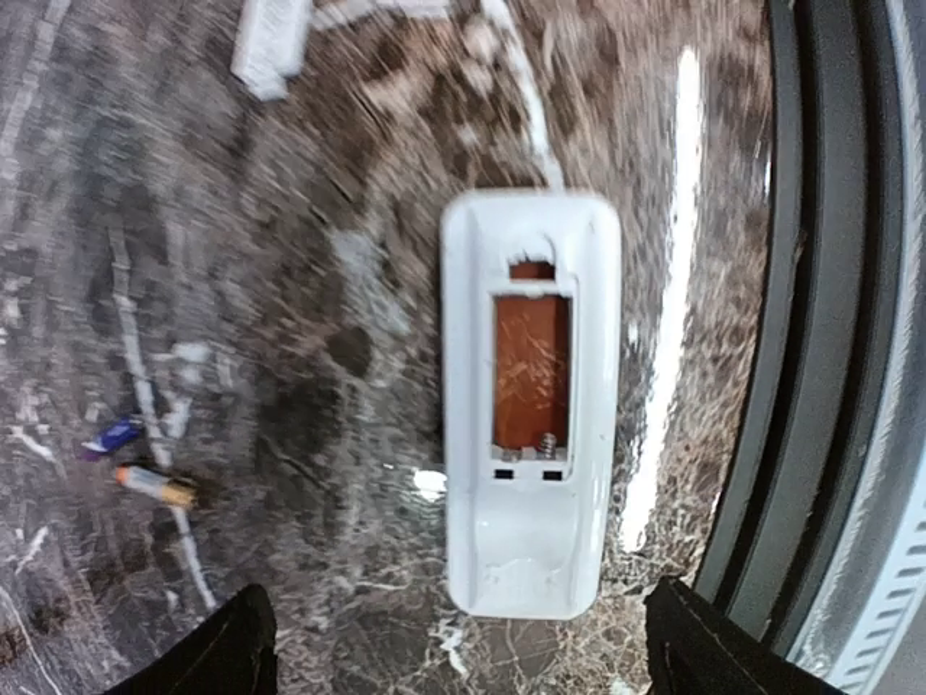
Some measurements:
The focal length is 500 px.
Is the right half of the image free of the purple battery at (126, 427)?
=> yes
Would a sideways shift to the camera's left take the gripper toward or away from the purple battery at (126, 427)?
=> toward
